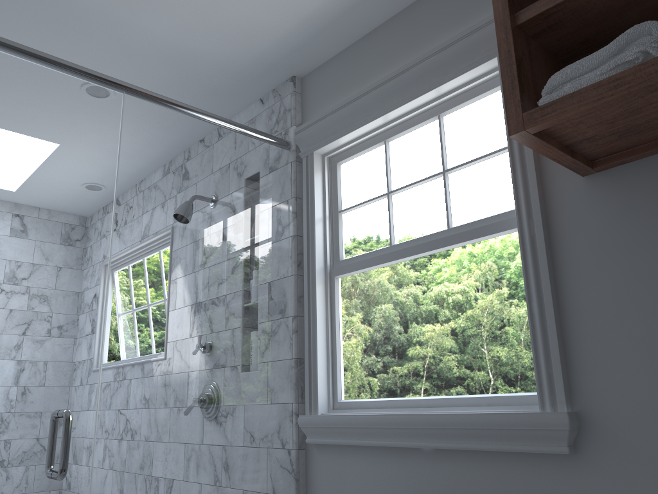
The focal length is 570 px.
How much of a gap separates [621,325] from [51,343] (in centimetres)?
563

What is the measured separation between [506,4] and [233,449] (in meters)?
4.18

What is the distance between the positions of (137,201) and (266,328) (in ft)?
7.52

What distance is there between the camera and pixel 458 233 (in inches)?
70.0

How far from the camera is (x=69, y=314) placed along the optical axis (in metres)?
5.99

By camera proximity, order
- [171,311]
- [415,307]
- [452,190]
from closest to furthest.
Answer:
1. [171,311]
2. [415,307]
3. [452,190]

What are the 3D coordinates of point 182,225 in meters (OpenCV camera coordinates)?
(-1.58, -0.23, 6.12)

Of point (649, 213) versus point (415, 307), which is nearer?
point (649, 213)

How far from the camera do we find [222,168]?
21.3 feet

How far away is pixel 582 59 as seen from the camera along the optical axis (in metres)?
1.17

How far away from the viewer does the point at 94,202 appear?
6.58 m

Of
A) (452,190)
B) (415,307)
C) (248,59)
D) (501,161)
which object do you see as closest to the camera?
(248,59)

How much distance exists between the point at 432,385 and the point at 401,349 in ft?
3.77

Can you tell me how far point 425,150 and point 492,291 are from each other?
1074cm

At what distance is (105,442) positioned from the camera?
502cm

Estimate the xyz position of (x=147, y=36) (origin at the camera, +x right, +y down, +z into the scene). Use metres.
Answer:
(-0.70, -0.81, 2.20)

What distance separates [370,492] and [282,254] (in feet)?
13.9

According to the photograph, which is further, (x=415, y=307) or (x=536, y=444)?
(x=415, y=307)

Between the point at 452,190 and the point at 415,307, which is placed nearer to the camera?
the point at 415,307

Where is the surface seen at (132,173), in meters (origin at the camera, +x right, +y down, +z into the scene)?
(-2.25, -0.83, 6.50)

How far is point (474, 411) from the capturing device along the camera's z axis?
5.17 ft

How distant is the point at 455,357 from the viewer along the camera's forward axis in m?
13.6

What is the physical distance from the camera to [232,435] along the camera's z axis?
4.72m
